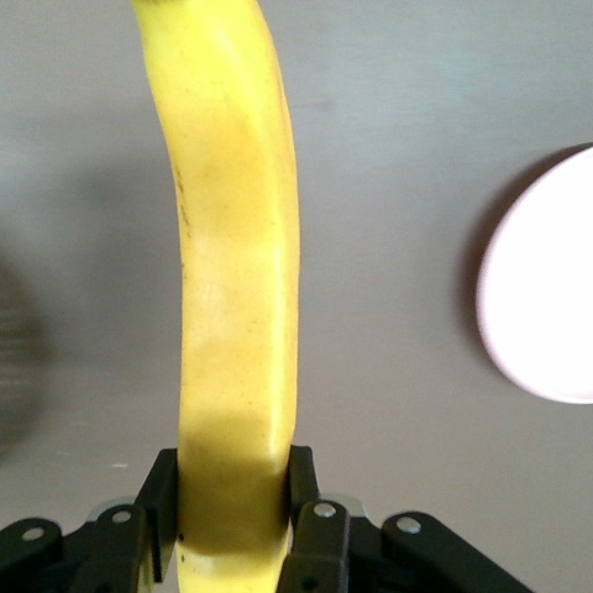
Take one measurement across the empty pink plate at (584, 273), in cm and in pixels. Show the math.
Real size ~ 18.3 cm
Edges: (567, 158), (567, 403)
Apparent size = 403 - 158 = 245 px
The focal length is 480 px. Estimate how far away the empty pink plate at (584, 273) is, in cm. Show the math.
Distance = focal length * real size / apparent size = 480 * 18.3 / 245 = 35.9 cm
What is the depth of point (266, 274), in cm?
13.0
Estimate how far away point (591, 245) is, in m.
0.341
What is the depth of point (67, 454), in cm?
39.2
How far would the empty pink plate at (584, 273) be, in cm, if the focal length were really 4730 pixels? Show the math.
Distance = focal length * real size / apparent size = 4730 * 18.3 / 245 = 353.3 cm
